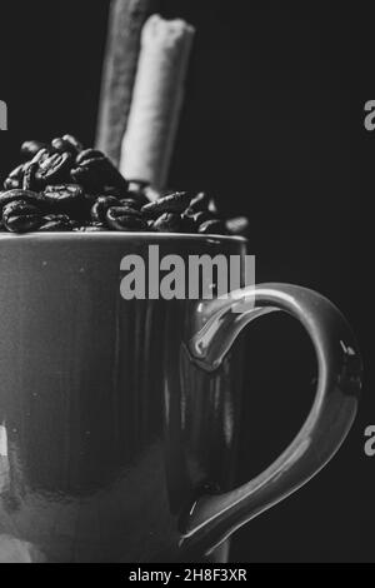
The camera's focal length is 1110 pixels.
* **the mug handle actual length (inches):** 2.6
* **camera range to the mug handle (inches):** 10.1
* **required jaw opening for the mug handle (inches):** 1.6
